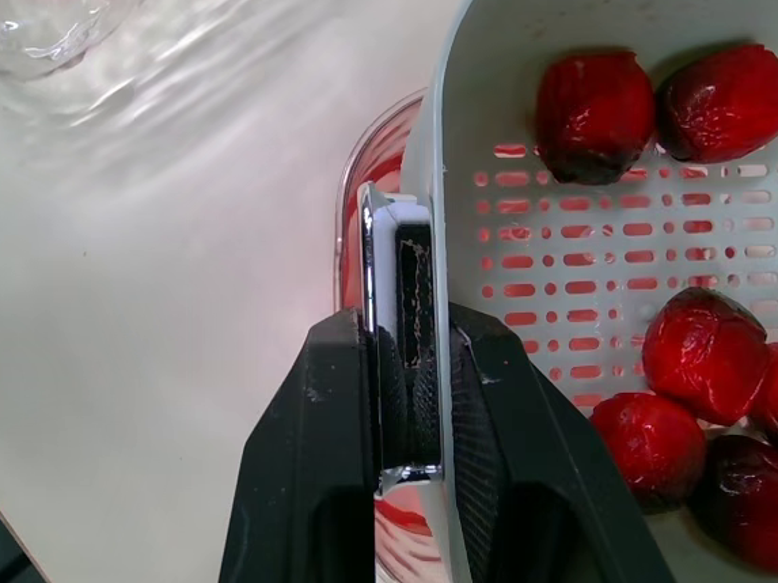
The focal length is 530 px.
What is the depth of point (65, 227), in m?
0.202
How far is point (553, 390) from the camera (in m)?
0.065
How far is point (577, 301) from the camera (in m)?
0.148
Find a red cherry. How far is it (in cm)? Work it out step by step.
Pixel: (655, 440)
Endpoints: (627, 393), (687, 496)
Apparent span = √((687 - 627)² + (496 - 393)²) = 119 px
Physical span ≈ 2.8 cm
Distance = focal length · physical span / apparent span = 530 · 2.8 / 119 = 12.5 cm
